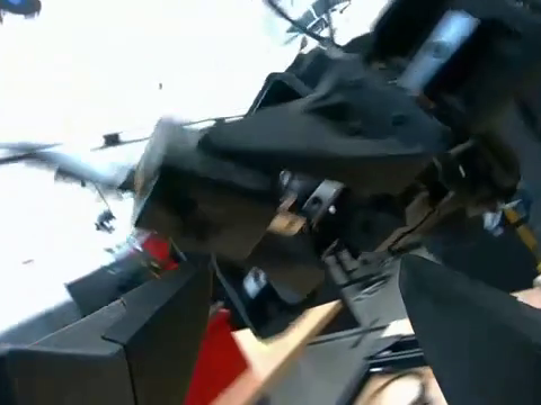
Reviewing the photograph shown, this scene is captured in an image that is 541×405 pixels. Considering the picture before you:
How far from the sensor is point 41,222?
12.493ft

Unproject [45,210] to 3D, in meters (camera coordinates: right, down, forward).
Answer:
(-2.388, 0.090, 3.867)

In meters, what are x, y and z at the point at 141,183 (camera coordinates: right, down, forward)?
(-0.039, -0.006, 0.111)

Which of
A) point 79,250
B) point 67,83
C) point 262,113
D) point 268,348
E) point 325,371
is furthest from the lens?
point 79,250

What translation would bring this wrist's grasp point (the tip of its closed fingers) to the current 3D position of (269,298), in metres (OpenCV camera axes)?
(-0.011, 0.034, 0.096)

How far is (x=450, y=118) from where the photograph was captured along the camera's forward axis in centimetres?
14.9

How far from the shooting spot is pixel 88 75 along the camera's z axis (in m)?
3.344

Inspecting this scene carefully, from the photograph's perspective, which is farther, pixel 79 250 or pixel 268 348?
pixel 79 250

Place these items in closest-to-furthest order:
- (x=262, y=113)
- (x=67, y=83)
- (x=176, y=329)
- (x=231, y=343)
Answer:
(x=176, y=329) → (x=262, y=113) → (x=231, y=343) → (x=67, y=83)

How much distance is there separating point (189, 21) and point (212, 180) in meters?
3.970

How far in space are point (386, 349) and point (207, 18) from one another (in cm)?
377.6

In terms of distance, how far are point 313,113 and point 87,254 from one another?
169.85 inches

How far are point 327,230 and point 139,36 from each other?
3750 millimetres

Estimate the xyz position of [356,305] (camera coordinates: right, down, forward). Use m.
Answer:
(0.930, 1.113, 3.912)

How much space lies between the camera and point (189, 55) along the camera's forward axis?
3920 mm

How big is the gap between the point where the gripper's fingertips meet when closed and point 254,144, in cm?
4.1

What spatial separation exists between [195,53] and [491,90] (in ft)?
13.834

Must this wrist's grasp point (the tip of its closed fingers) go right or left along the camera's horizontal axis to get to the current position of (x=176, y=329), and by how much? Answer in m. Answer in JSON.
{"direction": "left", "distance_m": 0.031}

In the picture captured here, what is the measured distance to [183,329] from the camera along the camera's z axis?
3.21 inches

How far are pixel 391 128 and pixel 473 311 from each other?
0.083m

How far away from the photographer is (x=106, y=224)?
163.24 inches

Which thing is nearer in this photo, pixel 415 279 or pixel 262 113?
pixel 415 279

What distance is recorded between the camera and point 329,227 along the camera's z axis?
7.14 inches

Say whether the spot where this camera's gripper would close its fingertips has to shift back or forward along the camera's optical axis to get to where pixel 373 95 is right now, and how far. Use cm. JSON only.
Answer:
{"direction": "forward", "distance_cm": 3.3}

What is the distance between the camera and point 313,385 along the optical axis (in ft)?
8.926

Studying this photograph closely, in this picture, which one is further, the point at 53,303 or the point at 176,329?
the point at 53,303

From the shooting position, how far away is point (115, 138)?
342.6cm
